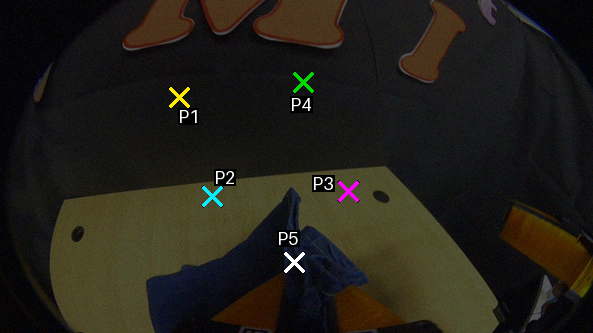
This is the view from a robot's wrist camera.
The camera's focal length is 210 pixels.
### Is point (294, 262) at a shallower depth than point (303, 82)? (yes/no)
Yes

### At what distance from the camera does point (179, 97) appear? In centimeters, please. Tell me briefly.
Roughly 29.0 centimetres from the viewpoint.

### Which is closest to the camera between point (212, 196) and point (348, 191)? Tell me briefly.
point (212, 196)

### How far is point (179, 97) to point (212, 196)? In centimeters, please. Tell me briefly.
Roughly 27.2 centimetres in a straight line.

